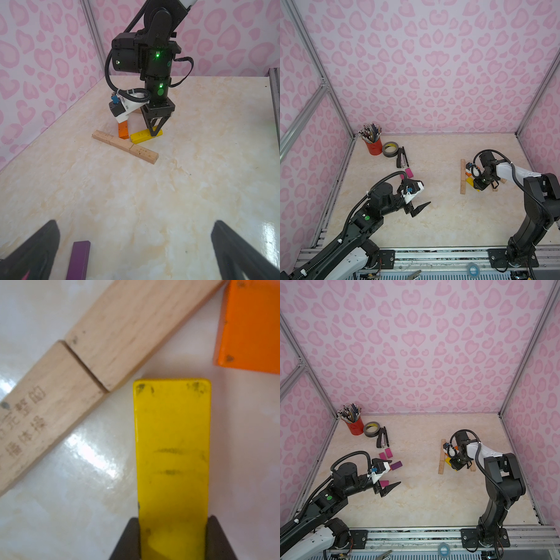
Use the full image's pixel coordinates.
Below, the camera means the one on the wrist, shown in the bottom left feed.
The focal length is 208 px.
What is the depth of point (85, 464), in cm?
10.0
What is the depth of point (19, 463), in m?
0.09
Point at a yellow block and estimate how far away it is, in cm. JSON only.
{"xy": [172, 449], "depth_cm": 8.0}
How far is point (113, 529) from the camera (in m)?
0.11
